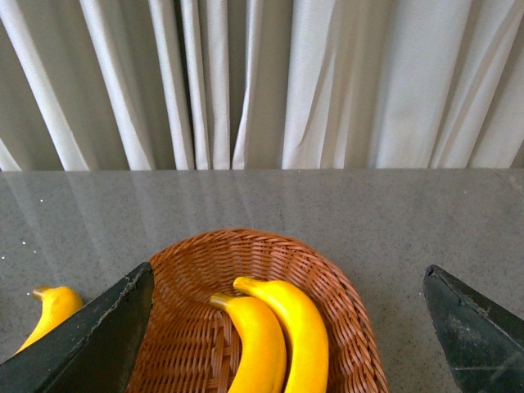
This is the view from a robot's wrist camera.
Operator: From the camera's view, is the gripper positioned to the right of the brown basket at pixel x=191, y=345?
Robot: Yep
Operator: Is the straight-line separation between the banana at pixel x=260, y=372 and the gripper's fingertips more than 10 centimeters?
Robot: Yep
